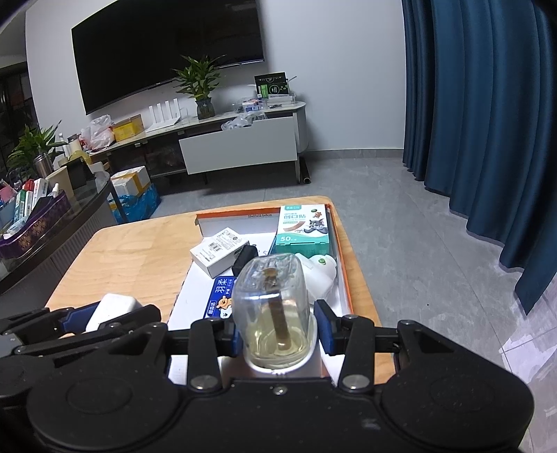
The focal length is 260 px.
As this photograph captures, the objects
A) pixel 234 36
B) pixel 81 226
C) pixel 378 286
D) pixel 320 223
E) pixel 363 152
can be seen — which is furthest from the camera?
pixel 363 152

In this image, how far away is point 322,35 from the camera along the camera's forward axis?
3.837 ft

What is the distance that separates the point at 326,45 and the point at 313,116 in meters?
0.507

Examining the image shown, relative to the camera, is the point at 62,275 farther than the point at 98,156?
No

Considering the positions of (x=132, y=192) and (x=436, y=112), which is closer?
(x=436, y=112)

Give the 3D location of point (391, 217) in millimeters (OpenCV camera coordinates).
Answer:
(508, -129, 1110)

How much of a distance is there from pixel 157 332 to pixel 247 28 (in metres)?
1.682

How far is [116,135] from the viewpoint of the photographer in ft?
4.497

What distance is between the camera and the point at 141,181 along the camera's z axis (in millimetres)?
1312

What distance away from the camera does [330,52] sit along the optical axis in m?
1.242

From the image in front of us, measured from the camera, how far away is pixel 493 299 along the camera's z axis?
659 mm

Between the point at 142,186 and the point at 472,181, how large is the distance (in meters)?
1.725

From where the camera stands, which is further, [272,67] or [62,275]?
[272,67]

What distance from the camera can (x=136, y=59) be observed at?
117.9cm

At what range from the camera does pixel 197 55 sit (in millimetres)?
1214

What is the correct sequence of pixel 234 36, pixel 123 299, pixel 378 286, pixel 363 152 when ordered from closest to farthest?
pixel 123 299 → pixel 378 286 → pixel 234 36 → pixel 363 152

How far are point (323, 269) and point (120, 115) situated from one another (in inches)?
76.98

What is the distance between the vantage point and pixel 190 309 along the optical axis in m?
0.321

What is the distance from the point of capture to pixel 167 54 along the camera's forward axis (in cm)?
118.8

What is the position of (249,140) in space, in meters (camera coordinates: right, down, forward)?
(-0.158, -0.520, 1.201)

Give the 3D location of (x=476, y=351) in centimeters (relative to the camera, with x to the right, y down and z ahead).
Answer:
(57.1, 30.9, 54.7)

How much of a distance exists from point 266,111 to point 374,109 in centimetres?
77.2

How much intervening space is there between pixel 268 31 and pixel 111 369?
1.742m
